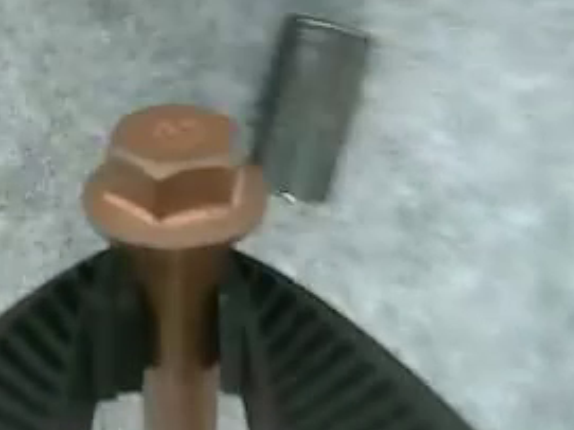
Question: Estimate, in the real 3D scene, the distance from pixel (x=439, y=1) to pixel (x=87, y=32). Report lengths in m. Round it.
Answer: 0.07

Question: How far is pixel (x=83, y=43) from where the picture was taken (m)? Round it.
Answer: 0.18

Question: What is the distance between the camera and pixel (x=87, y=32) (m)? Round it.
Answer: 0.18

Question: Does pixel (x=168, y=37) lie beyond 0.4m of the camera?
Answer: no

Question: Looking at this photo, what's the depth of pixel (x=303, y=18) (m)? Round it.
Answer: 0.18

